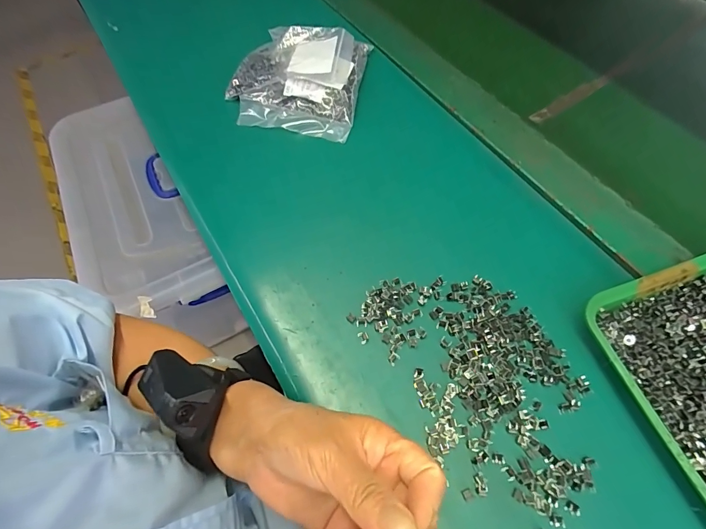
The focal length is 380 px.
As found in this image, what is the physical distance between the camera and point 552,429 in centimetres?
26.7

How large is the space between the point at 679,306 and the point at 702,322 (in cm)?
1.7

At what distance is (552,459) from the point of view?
10.14 inches

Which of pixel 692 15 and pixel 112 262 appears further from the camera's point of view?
pixel 112 262

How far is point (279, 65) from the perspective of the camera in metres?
0.44

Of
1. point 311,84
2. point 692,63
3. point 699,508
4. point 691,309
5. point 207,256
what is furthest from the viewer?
point 207,256

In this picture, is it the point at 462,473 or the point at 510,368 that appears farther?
the point at 510,368

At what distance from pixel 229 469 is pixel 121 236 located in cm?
70.5

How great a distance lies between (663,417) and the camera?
0.839 ft

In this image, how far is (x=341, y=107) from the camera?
1.392 ft

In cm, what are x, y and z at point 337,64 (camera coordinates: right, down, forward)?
(-1.7, -22.9, 42.9)

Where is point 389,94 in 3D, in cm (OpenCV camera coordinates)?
(4.4, -20.2, 44.6)

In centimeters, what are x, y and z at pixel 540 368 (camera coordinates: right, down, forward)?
(14.4, 8.0, 28.8)

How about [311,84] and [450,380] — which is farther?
[311,84]

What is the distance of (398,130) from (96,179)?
2.371 ft

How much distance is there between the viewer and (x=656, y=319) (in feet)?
0.94

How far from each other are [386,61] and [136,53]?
0.59 meters

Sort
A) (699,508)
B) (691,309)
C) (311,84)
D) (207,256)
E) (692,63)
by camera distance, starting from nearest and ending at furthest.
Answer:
(699,508), (691,309), (311,84), (692,63), (207,256)

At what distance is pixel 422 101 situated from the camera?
436mm

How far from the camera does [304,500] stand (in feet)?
0.73

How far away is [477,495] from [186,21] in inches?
36.36

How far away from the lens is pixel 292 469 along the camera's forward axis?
0.21 metres

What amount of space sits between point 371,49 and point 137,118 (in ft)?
2.25
